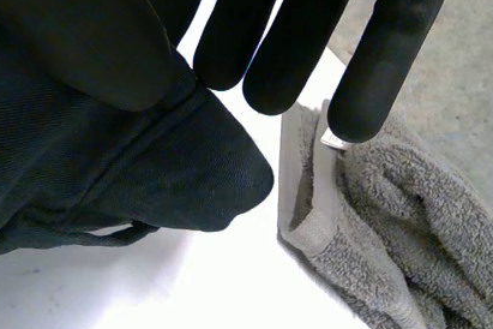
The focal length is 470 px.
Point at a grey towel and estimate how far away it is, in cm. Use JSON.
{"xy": [389, 223], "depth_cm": 30.8}
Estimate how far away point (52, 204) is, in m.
0.107
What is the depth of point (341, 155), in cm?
36.2
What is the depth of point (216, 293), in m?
0.215
